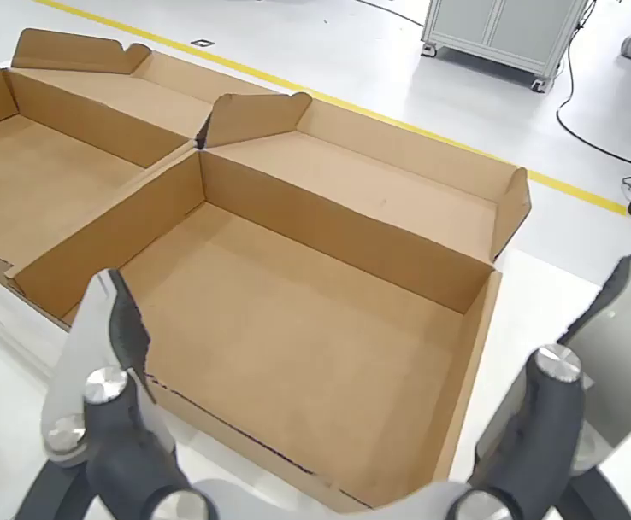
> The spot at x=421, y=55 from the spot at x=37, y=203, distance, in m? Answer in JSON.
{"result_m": 2.68}
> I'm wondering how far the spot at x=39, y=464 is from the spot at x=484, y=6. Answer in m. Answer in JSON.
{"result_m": 2.71}
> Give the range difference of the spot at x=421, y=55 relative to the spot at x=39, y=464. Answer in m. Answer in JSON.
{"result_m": 2.30}
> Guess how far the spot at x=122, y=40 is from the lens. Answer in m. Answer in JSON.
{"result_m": 2.30}
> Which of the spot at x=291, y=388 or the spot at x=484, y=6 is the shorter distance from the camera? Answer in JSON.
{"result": "spot at x=291, y=388"}
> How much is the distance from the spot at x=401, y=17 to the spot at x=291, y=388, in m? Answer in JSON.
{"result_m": 3.58}
